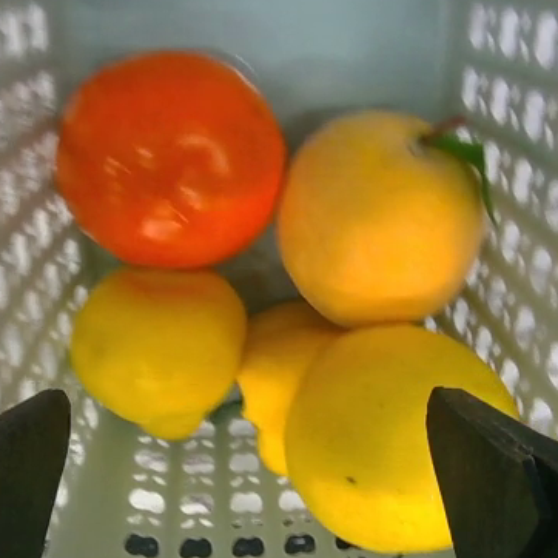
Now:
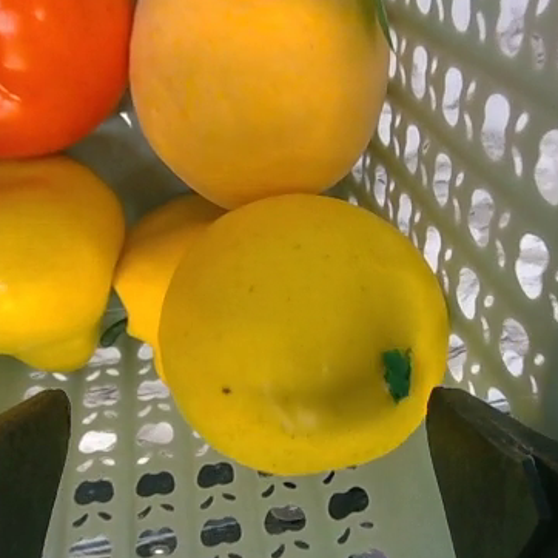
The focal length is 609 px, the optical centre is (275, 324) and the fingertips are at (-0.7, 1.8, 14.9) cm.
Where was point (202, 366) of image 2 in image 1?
[331, 460]
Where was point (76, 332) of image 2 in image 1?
[199, 411]
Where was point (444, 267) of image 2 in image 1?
[518, 393]
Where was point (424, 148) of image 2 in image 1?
[509, 300]
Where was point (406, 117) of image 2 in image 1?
[492, 270]
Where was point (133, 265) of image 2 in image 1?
[256, 363]
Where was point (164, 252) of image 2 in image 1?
[283, 355]
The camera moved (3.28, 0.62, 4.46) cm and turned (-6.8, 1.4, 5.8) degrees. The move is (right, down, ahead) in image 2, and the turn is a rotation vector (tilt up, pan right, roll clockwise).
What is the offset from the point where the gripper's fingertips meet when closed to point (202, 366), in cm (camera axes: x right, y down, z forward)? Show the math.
Same point in image 1: (331, 460)
Lens distortion: small
Corrected for the turn = (331, 460) rotated by (6.8, -1.4, -5.8) degrees = (325, 380)
Parallax in x = 325 - 202 = 123 px
Pixels from centre = 325 - 275 = 50 px
Depth = (focal length * move right - pixels from centre * move ahead) / parallax = (609 * 3.28 - 50 * 4.46) / 123 = (1997.52 - 223) / 123 = 1774.52 / 123 = 14.4 cm
Right of the camera = (x - centre x) * depth / focal length = (202 - 275) * 14.4 / 609 = -1.7 cm
Down from the camera = (y - centre y) * depth / focal length = (366 - 324) * 14.4 / 609 = 1.0 cm
Offset = (right, down, depth) - fingertips = (-1.7, 1.0, 14.4) - (-0.7, 1.8, 14.9) = (-1.0, -0.8, -0.5) cm
Between the fingers? yes
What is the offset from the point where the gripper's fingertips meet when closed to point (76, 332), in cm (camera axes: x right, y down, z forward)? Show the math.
Same point in image 1: (199, 411)
Lens distortion: small
Corrected for the turn = (199, 411) rotated by (6.8, -1.4, -5.8) degrees = (190, 346)
Parallax in x = 190 - 76 = 114 px
Pixels from centre = 190 - 275 = -85 px
Depth = (focal length * move right - pixels from centre * move ahead) / parallax = (609 * 3.28 - (-85) * 4.46) / 114 = (1997.52 - (-379.1)) / 114 = 2376.62 / 114 = 20.8 cm
Right of the camera = (x - centre x) * depth / focal length = (76 - 275) * 20.8 / 609 = -6.8 cm
Down from the camera = (y - centre y) * depth / focal length = (332 - 324) * 20.8 / 609 = 0.3 cm
Offset = (right, down, depth) - fingertips = (-6.8, 0.3, 20.8) - (-0.7, 1.8, 14.9) = (-6.1, -1.5, 5.9) cm
Between the fingers? no
